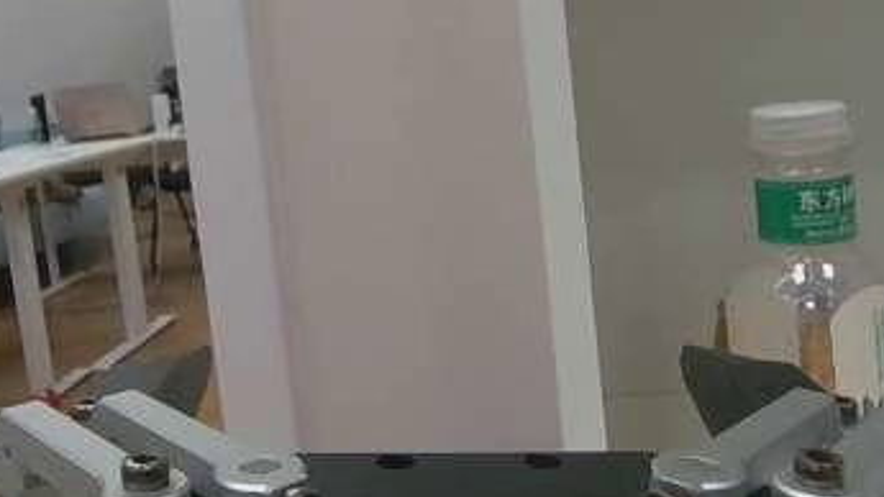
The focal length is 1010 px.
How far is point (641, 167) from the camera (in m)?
0.644
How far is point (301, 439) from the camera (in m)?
0.728
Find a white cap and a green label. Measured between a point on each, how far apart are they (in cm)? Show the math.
White cap: pixel (810, 126), depth ≈ 41.7 cm
Green label: pixel (798, 211), depth ≈ 41.9 cm
Gap in the image plane ≈ 3.6 cm
Depth gap = 41.9 - 41.7 = 0.2 cm
Distance = sqrt(gap in the image plane^2 + depth gap^2) = sqrt(3.6^2 + 0.2^2) = 3.6 cm
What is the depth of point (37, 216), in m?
4.580
